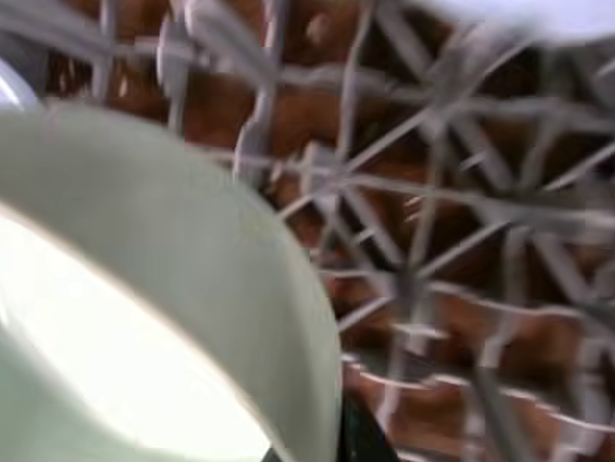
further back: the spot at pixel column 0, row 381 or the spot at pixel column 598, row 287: The spot at pixel column 598, row 287
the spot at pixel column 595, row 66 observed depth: 18.7 centimetres
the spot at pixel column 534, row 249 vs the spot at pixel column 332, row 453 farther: The spot at pixel column 534, row 249
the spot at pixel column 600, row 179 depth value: 19.2 centimetres
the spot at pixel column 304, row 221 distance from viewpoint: 21.6 centimetres
